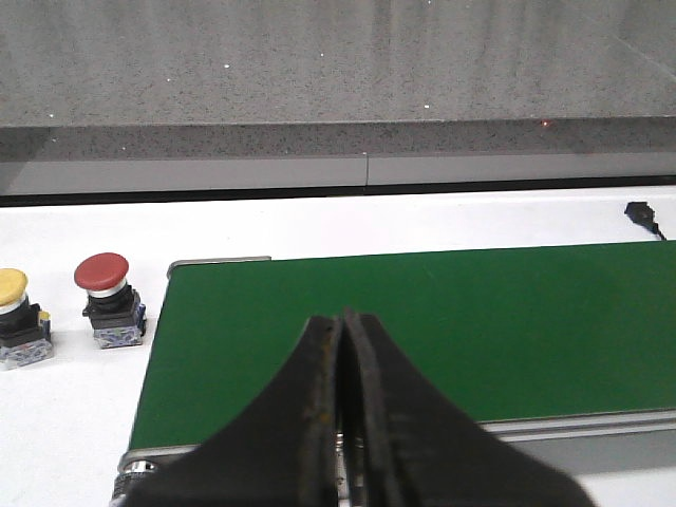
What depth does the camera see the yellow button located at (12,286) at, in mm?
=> Looks like 379 millimetres.
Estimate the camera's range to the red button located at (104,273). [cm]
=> Estimated at 39.0 centimetres.
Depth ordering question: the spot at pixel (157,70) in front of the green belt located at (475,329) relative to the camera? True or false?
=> false
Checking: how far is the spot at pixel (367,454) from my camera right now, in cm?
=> 7.2 centimetres, roughly.
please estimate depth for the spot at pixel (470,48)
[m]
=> The depth is 0.709 metres.
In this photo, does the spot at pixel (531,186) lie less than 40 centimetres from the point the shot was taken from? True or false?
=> false
